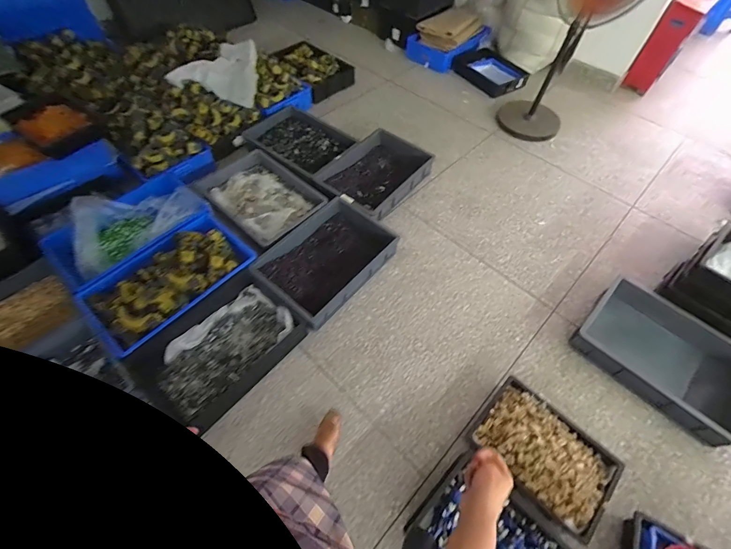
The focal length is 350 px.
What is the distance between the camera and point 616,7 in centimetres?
160.4

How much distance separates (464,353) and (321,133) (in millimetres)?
1473

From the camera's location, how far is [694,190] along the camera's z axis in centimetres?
188.2

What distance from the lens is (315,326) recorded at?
1.44m

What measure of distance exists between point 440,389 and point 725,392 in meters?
1.05

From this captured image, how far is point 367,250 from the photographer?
164.9 cm

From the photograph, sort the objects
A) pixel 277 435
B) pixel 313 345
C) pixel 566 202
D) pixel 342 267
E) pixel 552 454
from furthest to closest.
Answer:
pixel 566 202 > pixel 342 267 > pixel 313 345 > pixel 277 435 > pixel 552 454

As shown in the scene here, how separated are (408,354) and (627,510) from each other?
2.770ft

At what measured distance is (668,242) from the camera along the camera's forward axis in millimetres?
1717

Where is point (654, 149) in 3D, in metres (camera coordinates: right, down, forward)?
(1.715, -0.739, 2.066)

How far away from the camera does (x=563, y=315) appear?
4.948 feet

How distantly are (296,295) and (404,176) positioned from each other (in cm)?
90.4

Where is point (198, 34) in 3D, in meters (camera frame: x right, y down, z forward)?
(-1.082, -1.556, 2.259)

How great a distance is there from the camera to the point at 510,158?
2008 mm

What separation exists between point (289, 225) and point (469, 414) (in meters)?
1.14

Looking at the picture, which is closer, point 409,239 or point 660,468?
point 660,468

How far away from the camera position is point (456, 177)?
1941 millimetres

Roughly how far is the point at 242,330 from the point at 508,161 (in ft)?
5.56

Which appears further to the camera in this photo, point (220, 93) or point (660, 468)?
point (220, 93)

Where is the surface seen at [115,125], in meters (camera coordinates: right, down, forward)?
(-1.264, -0.752, 1.759)

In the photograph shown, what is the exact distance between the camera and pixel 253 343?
141.7cm

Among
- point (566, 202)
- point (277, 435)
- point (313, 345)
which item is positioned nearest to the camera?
point (277, 435)

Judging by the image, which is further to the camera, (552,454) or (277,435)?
(277,435)
